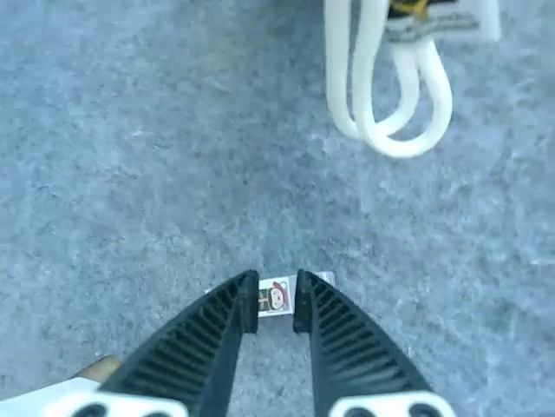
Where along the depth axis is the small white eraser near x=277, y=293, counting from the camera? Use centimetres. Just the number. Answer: 16.9
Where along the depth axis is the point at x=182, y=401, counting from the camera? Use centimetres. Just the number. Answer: 7.8
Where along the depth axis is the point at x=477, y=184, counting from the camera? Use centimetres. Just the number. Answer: 16.2
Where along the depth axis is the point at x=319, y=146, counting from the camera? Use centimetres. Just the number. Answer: 19.0
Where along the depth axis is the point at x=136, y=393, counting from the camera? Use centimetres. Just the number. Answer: 7.7
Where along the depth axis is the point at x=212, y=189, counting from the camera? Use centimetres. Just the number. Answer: 20.8
